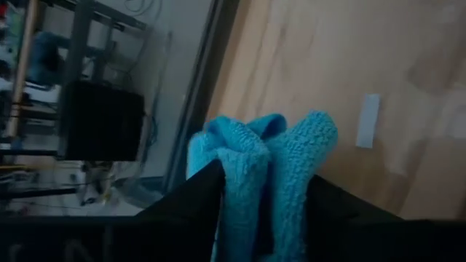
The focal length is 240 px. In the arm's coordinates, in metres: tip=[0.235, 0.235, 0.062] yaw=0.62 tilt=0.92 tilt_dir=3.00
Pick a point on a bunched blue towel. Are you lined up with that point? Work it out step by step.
Bunched blue towel: at (266, 175)
Going straight down, the gripper lands at: (322, 178)
Gap right in the picture ≈ 0.018 m (measured parallel to the ground, though from here the point appears left of the landing spot)
Gap up in the picture ≈ -0.002 m
Picture right, in the arm's axes = (cos(yaw), sin(yaw)) = (cos(0.62), sin(0.62)) = (0.814, 0.581)
Picture up, in the arm's axes = (-sin(yaw), cos(yaw)) = (-0.581, 0.814)
Move = gap right × picture right + gap up × picture up = 0.018 × (0.814, 0.581) + (-0.002) × (-0.581, 0.814) = (0.016, 0.009) m
New position = tip + move = (0.235, 0.235) + (0.016, 0.009) = (0.251, 0.244) m
Distance to move = √(0.016² + 0.009²) = 0.018 m
Lined up (within 0.02 m)? 0.018 < 0.02, so yes
